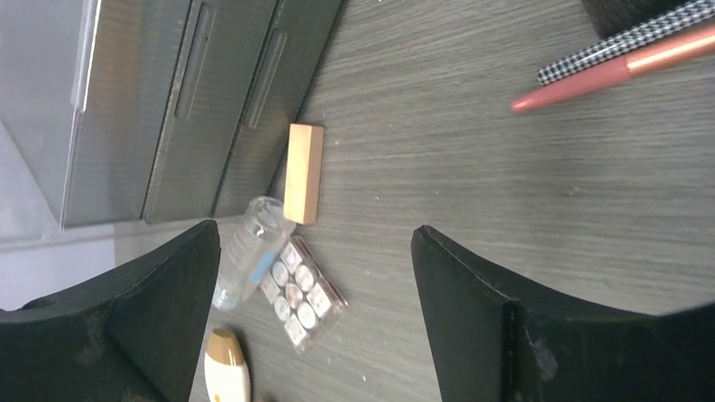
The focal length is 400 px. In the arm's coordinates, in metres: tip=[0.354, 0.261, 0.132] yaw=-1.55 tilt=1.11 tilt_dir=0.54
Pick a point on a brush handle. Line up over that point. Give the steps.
Brush handle: at (696, 11)
Where the gripper would land: (458, 219)
Offset right in the image ≈ 0.103 m
Offset up in the image ≈ 0.087 m
Image right, in the arm's axes = (cos(yaw), sin(yaw)) = (cos(-1.55), sin(-1.55)) = (0.021, -1.000)
Image up, in the arm's axes = (-sin(yaw), cos(yaw)) = (1.000, 0.021)
Move = offset right · image right + offset up · image up = 0.103 · (0.021, -1.000) + 0.087 · (1.000, 0.021) = (0.089, -0.101) m
Goal = tip + move = (0.354, 0.261) + (0.089, -0.101) = (0.443, 0.160) m
Distance to move = √(0.089² + (-0.101)²) = 0.135 m
Lined up before moving (within 0.02 m)? 0.135 ≥ 0.02, so no
